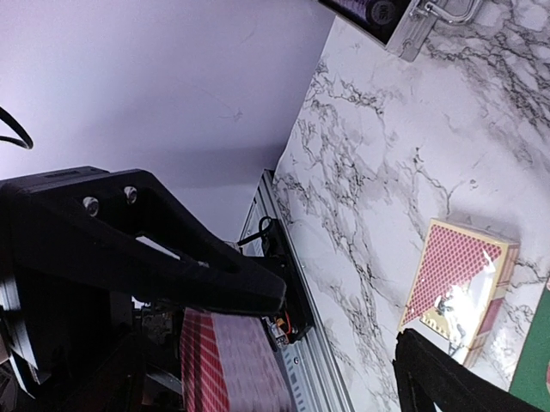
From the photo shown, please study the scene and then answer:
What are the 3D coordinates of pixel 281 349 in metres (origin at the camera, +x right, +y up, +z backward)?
(0.021, -0.227, -0.423)

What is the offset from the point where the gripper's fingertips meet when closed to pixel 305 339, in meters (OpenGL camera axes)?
(0.049, -0.128, -0.270)

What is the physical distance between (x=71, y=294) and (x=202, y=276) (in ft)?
0.163

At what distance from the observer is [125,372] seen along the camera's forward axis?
77 mm

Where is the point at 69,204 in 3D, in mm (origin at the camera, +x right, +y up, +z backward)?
(-53, 0, -67)

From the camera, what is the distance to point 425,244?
18.7cm

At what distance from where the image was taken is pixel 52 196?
0.213 feet

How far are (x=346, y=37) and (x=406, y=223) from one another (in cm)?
25.3

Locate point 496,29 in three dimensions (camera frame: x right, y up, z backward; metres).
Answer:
(0.165, 0.126, -0.143)

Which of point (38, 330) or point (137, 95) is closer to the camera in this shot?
point (38, 330)

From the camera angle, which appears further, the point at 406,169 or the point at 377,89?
the point at 377,89

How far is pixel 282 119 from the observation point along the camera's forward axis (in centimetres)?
51.3

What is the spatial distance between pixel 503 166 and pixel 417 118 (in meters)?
0.094

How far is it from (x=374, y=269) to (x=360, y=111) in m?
0.169

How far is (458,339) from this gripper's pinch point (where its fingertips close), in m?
0.134

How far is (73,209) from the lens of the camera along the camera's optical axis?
0.218 feet

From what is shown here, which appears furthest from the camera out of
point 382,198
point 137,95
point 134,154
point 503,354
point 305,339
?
point 134,154

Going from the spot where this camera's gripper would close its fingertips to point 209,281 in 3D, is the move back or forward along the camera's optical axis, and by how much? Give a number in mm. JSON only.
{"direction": "back", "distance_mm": 23}

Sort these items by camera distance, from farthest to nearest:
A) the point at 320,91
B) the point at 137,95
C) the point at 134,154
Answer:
1. the point at 134,154
2. the point at 137,95
3. the point at 320,91

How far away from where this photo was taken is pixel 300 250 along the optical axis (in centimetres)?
40.9

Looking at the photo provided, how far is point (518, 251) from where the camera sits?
13.3cm

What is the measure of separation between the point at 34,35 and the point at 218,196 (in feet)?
1.515

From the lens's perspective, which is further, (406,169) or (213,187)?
(213,187)

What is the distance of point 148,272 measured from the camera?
0.066 metres

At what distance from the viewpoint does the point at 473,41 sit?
164 millimetres

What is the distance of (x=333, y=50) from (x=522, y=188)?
1.023 ft

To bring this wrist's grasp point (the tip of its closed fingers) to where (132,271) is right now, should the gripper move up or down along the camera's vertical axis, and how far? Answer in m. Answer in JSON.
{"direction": "up", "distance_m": 0.035}
